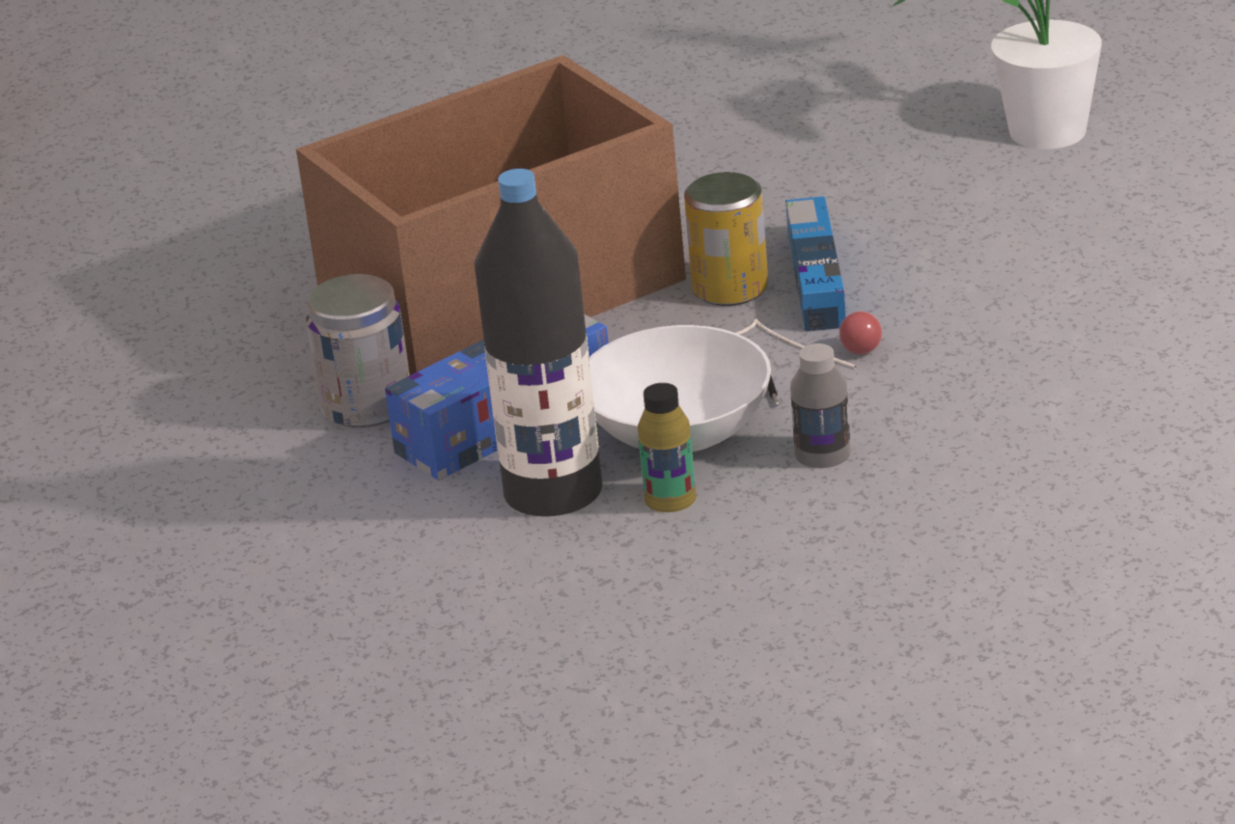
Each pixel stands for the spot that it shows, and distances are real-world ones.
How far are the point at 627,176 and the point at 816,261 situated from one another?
0.648ft

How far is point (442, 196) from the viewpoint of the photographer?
10.239 ft

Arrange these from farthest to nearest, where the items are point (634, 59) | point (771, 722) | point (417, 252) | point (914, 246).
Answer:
point (634, 59), point (914, 246), point (417, 252), point (771, 722)

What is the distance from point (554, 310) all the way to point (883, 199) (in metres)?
0.638

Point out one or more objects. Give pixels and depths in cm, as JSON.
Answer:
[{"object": "bowl", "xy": [686, 360], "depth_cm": 290.0}, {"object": "bottle", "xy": [819, 409], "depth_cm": 275.1}]

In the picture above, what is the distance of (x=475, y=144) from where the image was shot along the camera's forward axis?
311.6 centimetres

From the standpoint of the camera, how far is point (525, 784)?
244.5 cm

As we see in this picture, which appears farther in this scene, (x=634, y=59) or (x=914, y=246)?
(x=634, y=59)

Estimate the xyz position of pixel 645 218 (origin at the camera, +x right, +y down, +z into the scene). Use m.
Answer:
(0.027, -0.185, 3.026)

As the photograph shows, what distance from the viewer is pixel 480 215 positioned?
9.575ft

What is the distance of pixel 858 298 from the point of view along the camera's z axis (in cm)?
302.6

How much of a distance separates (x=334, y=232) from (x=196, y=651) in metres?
0.535

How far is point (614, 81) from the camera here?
11.375 ft

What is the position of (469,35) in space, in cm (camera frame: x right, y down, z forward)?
(-16.8, -42.8, 360.0)

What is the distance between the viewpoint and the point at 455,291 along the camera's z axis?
2940mm

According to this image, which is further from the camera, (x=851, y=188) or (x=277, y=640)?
(x=851, y=188)

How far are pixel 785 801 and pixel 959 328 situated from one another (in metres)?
0.702

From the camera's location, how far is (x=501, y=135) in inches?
123.17
